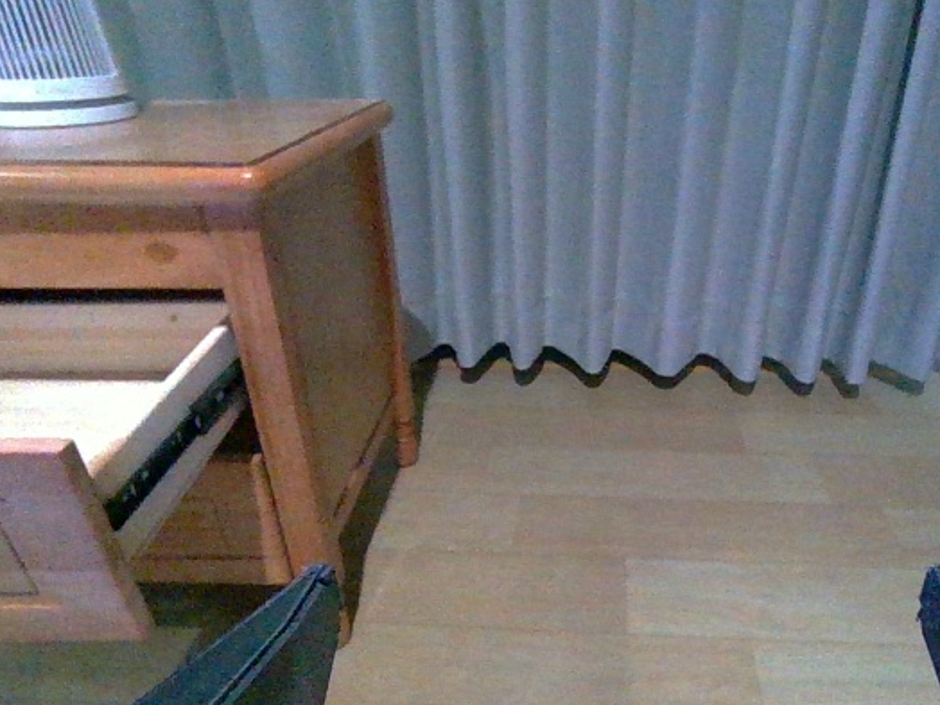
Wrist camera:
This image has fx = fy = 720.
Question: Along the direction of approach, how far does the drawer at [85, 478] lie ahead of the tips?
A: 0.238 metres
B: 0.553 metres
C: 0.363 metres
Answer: A

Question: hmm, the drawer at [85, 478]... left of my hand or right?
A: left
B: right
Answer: A

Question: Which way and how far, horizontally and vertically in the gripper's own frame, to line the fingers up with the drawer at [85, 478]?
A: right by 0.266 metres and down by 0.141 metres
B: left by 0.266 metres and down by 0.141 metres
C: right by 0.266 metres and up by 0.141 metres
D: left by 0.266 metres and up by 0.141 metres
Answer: B

